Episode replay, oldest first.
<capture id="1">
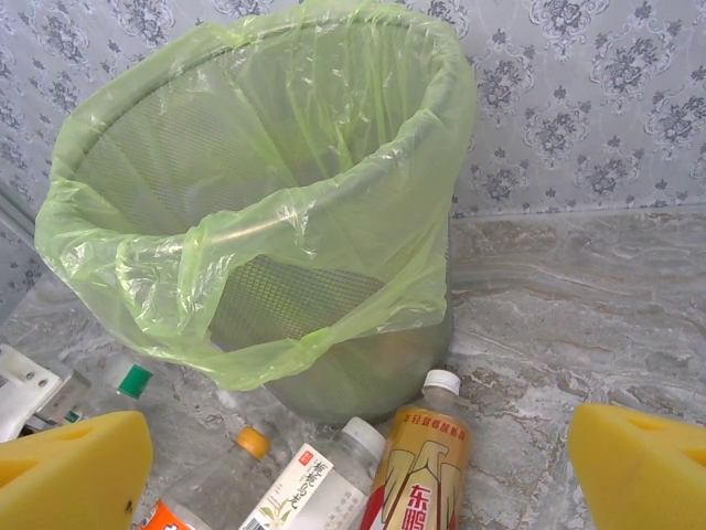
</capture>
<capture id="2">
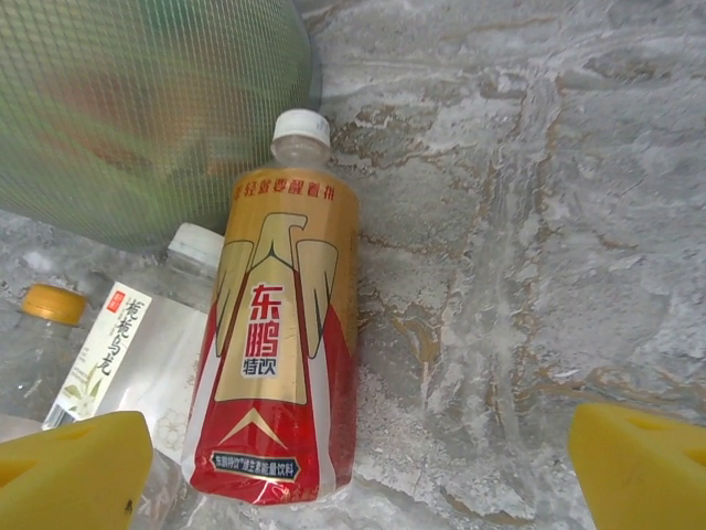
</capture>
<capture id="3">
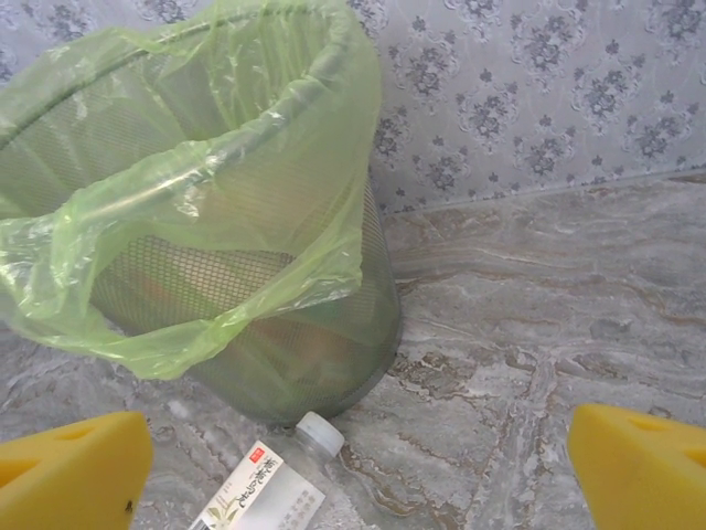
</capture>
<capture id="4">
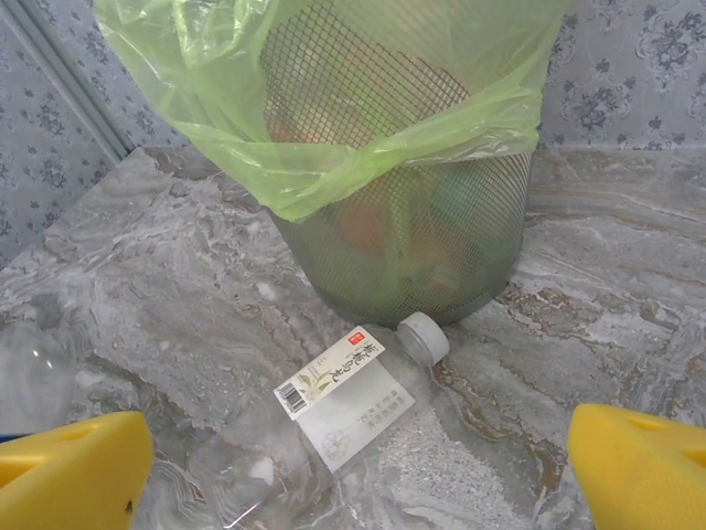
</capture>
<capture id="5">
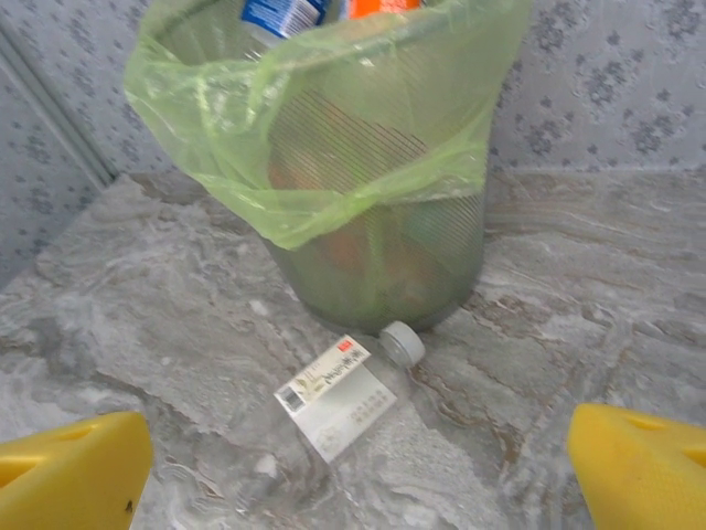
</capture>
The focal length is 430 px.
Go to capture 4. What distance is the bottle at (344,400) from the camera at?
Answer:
335 millimeters
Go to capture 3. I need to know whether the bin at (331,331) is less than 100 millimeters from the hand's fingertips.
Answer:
no
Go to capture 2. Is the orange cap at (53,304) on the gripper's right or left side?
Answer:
left
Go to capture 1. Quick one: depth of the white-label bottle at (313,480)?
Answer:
335 millimeters
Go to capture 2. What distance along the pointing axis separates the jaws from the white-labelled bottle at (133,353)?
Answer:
103 millimeters
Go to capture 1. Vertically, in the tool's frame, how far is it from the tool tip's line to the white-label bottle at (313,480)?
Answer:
223 millimeters down
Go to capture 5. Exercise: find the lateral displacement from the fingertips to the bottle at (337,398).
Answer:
16 millimeters left
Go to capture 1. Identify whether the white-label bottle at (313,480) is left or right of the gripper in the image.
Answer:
left
